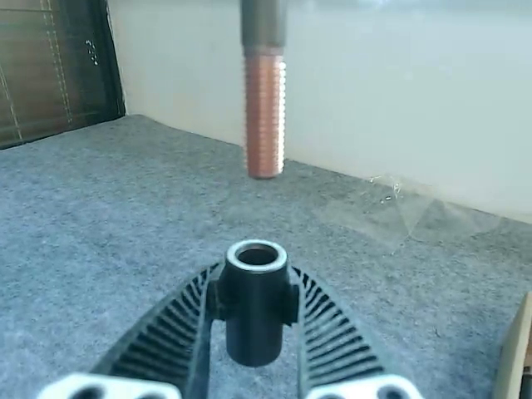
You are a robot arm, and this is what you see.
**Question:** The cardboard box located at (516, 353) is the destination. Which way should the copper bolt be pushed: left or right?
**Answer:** right

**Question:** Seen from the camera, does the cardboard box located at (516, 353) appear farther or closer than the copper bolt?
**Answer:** farther

